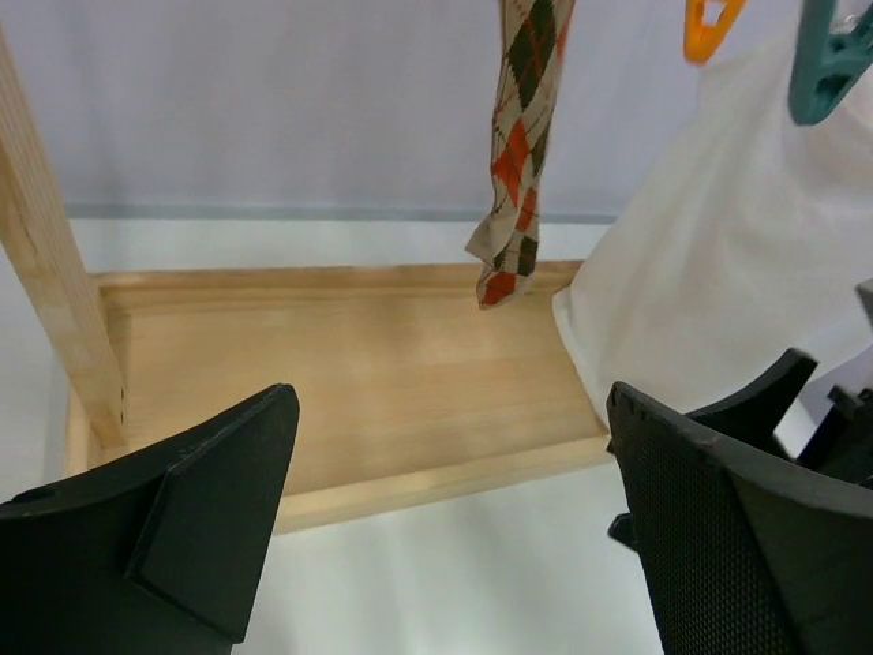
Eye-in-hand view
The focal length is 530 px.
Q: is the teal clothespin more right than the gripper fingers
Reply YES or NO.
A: YES
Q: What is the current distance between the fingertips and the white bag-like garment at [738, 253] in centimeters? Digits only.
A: 40.6
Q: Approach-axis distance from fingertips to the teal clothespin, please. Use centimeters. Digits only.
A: 10.4
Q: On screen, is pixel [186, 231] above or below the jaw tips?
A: above
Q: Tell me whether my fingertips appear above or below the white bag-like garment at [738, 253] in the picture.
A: below
